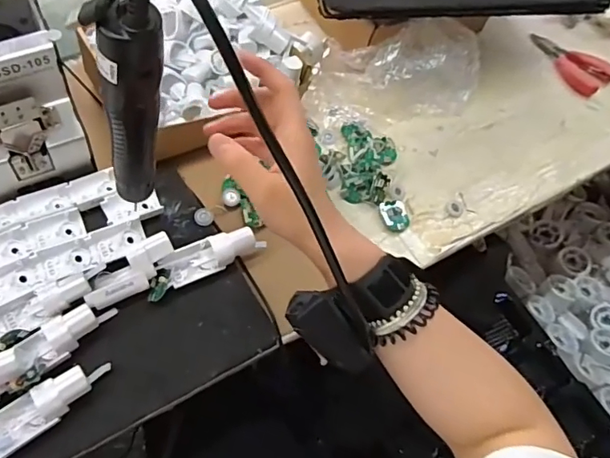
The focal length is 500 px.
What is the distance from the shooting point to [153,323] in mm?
460

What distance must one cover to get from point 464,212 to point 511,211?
0.164 ft

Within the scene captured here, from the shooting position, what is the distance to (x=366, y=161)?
600 mm

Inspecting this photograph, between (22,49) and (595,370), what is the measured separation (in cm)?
101.6

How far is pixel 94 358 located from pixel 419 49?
51.3 centimetres

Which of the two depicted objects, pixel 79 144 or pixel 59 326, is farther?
pixel 79 144

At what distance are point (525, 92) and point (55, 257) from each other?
0.615m

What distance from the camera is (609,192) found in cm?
146.8

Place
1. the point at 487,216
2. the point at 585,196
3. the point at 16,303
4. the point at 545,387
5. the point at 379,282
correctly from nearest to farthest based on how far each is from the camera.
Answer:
1. the point at 379,282
2. the point at 16,303
3. the point at 487,216
4. the point at 545,387
5. the point at 585,196

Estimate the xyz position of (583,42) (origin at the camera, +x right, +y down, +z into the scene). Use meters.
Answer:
(0.366, -0.253, 0.765)

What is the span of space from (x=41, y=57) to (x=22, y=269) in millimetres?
199

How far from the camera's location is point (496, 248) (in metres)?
0.635

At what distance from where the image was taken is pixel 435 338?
1.354 ft

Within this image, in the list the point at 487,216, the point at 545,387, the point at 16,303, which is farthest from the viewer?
the point at 545,387

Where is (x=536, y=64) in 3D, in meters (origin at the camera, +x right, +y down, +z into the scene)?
(0.298, -0.219, 0.740)

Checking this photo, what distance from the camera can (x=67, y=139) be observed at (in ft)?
1.501

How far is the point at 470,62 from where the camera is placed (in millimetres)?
669

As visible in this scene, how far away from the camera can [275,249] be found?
1.693ft

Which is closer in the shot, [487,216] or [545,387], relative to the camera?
[487,216]

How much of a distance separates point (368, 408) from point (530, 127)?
399mm

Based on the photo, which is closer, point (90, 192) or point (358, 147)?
point (90, 192)

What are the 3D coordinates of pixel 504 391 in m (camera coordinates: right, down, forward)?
(0.138, 0.116, 0.396)

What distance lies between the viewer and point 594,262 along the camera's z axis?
1087 millimetres
